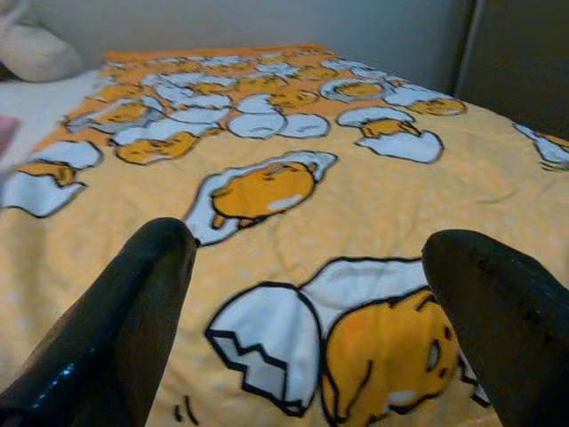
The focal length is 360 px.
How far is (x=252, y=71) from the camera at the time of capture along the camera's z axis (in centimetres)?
103.9

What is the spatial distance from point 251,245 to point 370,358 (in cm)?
15.5

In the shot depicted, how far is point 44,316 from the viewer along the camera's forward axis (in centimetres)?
30.1

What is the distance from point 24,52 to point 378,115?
99.2 cm

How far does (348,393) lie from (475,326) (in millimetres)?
260

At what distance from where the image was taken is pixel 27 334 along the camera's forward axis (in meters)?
0.287

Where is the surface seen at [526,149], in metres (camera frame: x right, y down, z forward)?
(0.367, -0.094, 0.539)

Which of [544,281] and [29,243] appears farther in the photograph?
[29,243]

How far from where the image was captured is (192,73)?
1.024 metres

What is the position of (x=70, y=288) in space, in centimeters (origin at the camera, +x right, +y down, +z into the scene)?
(-19.3, 6.9, 32.6)

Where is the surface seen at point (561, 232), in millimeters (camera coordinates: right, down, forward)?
(303, 22, 391)

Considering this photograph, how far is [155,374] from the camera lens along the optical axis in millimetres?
76

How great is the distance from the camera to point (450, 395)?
1.102ft

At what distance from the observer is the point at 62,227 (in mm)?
396

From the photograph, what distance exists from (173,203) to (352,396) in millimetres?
287

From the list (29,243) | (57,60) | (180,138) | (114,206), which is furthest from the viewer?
(57,60)

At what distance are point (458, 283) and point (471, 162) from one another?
48.2cm

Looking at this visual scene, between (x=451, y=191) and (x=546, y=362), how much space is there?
0.423 m

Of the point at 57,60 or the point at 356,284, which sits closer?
the point at 356,284

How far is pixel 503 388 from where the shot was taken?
73 mm

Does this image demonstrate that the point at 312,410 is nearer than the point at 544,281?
No

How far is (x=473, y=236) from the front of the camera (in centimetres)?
8.9

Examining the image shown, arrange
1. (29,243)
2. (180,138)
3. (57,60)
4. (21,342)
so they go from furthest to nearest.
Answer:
(57,60)
(180,138)
(29,243)
(21,342)
